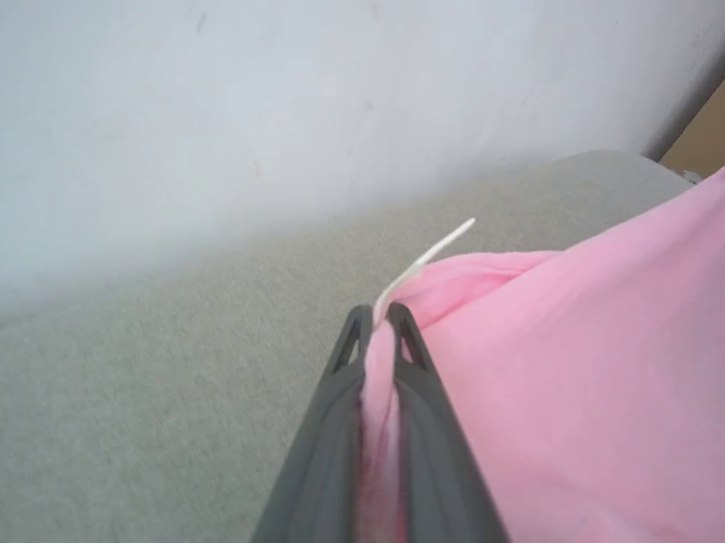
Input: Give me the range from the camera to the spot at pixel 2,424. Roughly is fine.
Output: Roughly 19 centimeters.
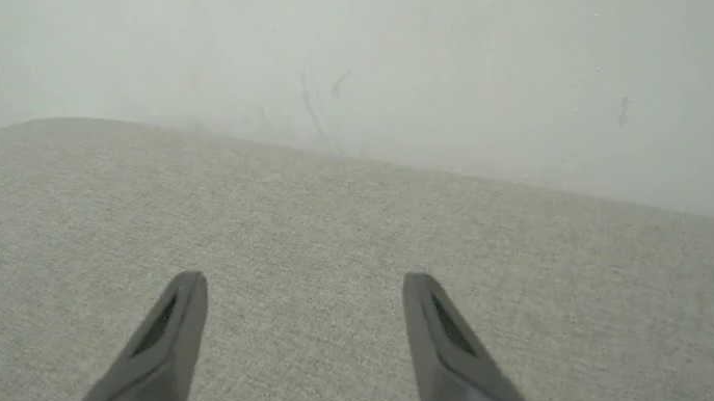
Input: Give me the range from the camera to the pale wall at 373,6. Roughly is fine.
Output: Roughly 41 centimeters.
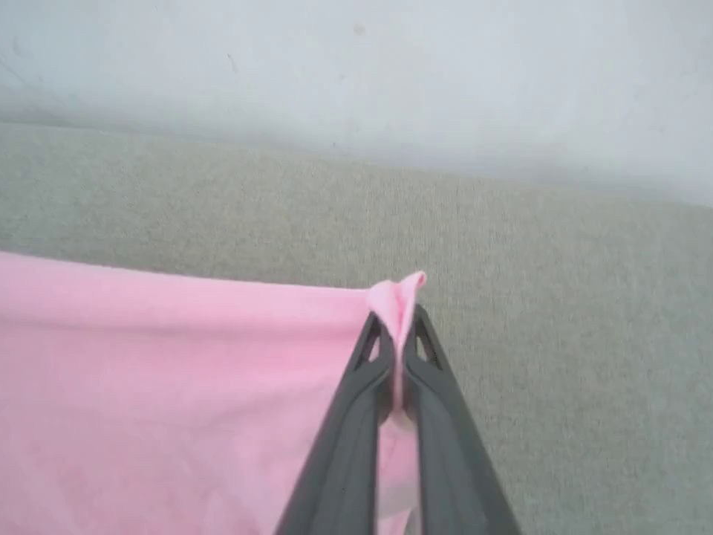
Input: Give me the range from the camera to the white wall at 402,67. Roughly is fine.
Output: Roughly 33 centimeters.
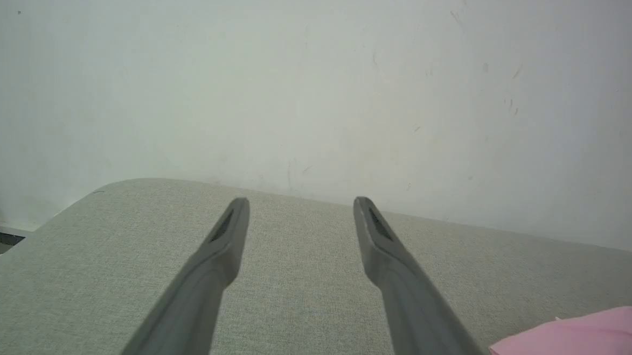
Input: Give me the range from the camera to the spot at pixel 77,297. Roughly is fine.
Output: Roughly 22 centimeters.
